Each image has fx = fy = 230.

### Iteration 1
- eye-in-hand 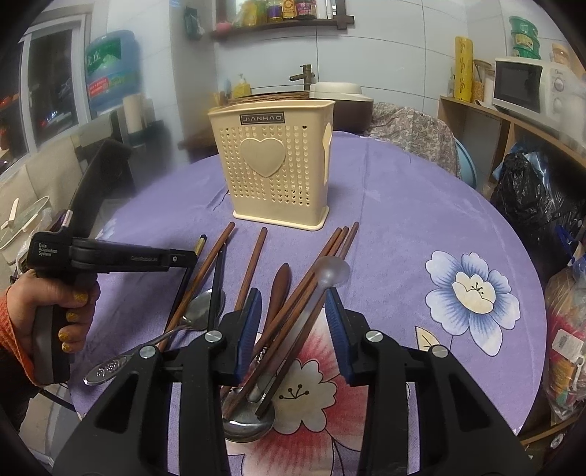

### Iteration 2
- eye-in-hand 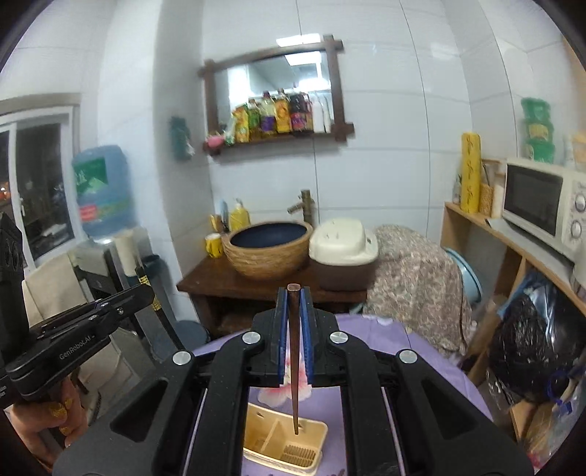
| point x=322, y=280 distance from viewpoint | 74.0 centimeters |
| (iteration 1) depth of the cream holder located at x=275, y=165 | 24.3 centimeters |
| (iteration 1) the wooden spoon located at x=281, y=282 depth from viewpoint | 21.2 centimeters |
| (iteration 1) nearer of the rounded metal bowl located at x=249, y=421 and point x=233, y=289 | the rounded metal bowl located at x=249, y=421 |
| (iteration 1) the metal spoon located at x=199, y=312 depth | 19.6 centimeters |
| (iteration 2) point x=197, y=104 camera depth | 97.9 centimeters |
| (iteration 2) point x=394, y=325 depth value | 52.2 centimeters |
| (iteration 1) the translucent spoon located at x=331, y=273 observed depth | 21.3 centimeters |
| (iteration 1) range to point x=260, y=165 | 24.9 centimeters |
